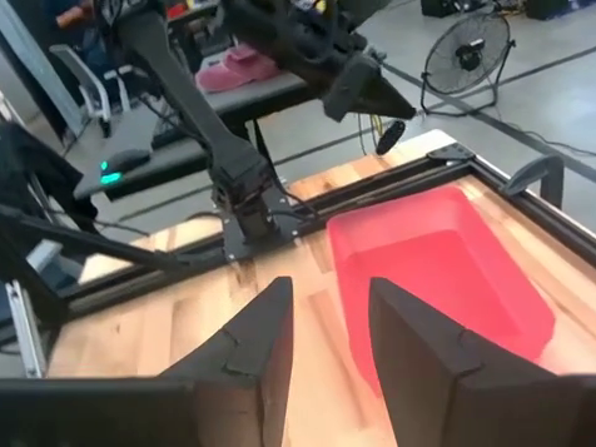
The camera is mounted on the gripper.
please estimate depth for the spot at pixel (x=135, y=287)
26.0 inches
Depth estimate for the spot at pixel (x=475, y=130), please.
97.6 inches
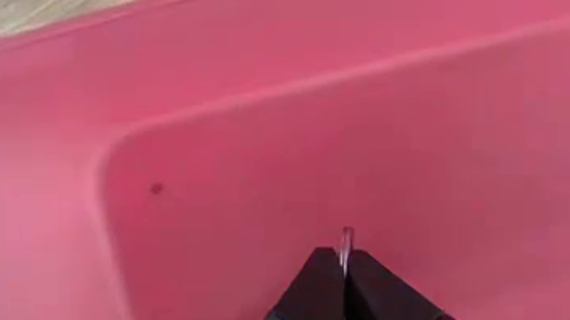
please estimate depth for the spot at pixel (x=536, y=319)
4.9 inches
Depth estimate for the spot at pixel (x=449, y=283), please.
5.0 inches
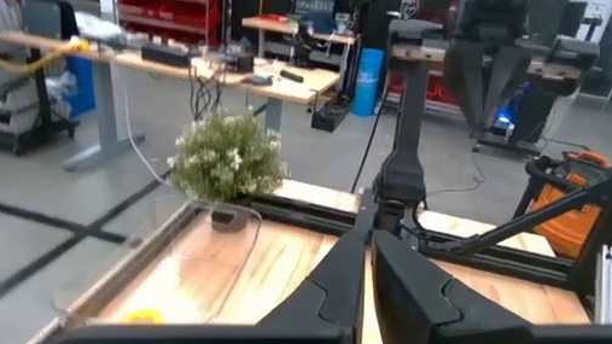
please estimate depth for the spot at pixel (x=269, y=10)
184.4 inches
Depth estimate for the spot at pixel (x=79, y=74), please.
126.8 inches
